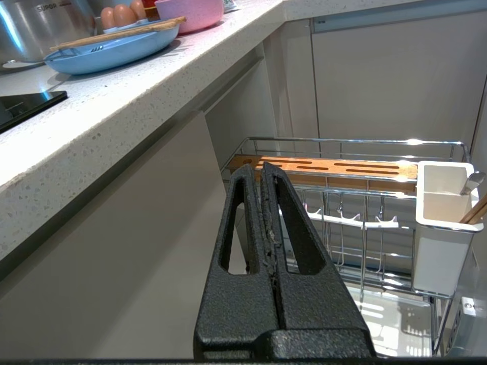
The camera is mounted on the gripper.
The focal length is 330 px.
Q: Length of the glossy blue plate at column 100, row 56 (longest side)?
A: 6.4 inches
Q: need distance the white cutlery caddy at column 445, row 236 to the glossy blue plate at column 100, row 56
A: 20.7 inches
Q: How far does the white cutlery caddy at column 445, row 236 lie from the point of view of this shot?
A: 18.3 inches
